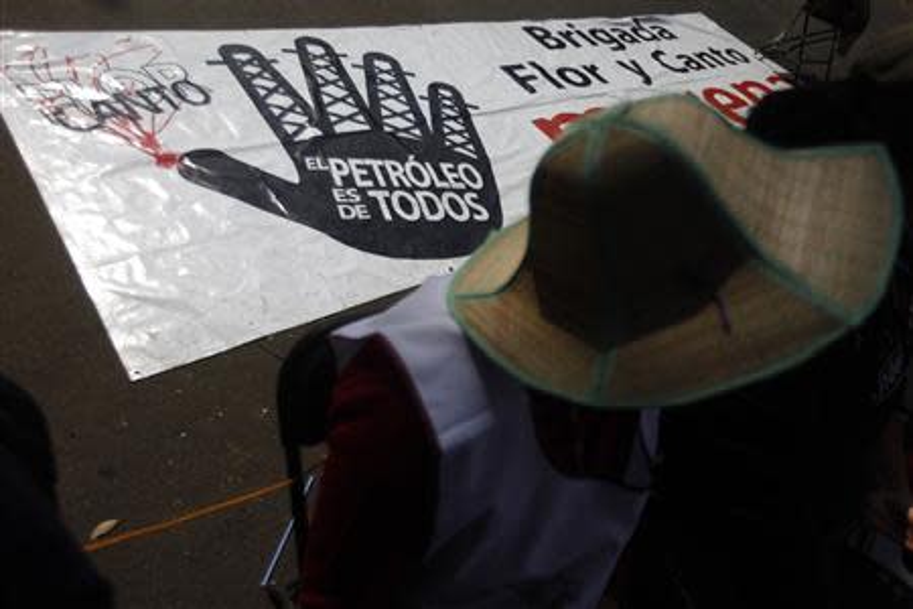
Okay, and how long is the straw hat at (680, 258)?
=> 0.400 m
